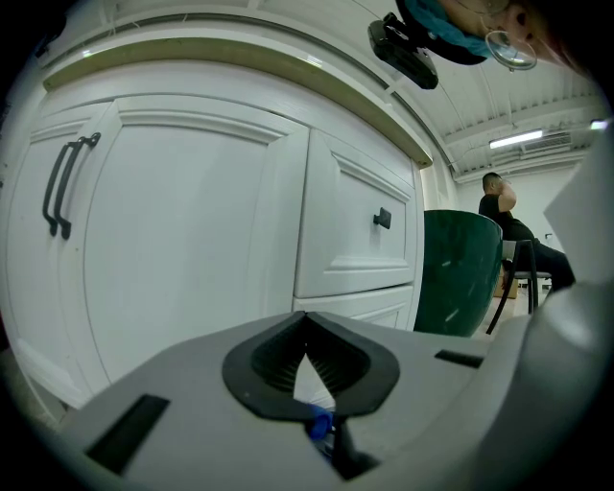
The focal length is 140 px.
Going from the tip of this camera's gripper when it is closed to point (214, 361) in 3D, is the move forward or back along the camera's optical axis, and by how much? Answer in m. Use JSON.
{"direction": "back", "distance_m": 0.064}

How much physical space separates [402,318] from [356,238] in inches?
9.36

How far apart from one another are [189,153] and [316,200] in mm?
151

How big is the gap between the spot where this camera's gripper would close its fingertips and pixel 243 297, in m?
0.076

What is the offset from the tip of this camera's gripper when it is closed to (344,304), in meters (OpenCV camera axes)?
(0.044, 0.031, 0.077)

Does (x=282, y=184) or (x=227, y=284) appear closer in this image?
(x=227, y=284)

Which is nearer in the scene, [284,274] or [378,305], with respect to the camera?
[284,274]

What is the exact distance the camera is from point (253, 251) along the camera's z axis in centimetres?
14.0

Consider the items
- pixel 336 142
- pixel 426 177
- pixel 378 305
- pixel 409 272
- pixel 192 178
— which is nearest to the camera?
pixel 192 178

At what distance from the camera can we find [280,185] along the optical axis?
0.496ft

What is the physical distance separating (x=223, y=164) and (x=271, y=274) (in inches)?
5.02

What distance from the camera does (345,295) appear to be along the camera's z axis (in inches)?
7.44

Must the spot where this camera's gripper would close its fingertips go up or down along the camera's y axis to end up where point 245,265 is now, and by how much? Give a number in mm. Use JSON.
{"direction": "up", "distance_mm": 32}

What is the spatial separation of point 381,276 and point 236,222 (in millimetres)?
231

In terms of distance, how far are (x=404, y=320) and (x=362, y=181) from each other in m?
0.318

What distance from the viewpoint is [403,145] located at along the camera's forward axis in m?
0.271

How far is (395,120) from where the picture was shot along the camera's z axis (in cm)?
21.4

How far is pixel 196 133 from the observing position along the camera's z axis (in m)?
0.111

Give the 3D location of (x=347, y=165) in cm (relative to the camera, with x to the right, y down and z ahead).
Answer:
(6.0, -11.5, 19.4)

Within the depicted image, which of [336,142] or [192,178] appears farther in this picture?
[336,142]

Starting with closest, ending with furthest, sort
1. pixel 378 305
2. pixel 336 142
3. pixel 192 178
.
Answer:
pixel 192 178, pixel 336 142, pixel 378 305

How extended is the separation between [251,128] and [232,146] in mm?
33

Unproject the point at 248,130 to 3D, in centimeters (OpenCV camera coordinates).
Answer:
(-6.6, -12.9, 13.4)

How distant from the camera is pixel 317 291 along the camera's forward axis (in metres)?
0.168

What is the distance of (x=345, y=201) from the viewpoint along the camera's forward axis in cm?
19.7

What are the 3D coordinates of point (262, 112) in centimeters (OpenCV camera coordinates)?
(-5.5, -16.3, 13.9)

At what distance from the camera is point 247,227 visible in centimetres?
13.9
